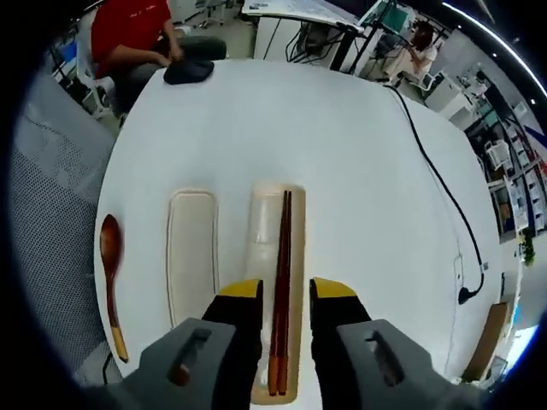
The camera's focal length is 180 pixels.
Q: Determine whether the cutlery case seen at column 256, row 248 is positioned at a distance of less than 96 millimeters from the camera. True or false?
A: false
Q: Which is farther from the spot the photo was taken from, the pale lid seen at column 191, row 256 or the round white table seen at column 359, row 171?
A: round white table
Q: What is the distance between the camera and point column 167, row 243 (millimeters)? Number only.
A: 154
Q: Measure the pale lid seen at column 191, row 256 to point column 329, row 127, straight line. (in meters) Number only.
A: 0.246
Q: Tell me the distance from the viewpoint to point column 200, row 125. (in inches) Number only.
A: 8.3
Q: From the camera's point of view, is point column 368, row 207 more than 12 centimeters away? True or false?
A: true
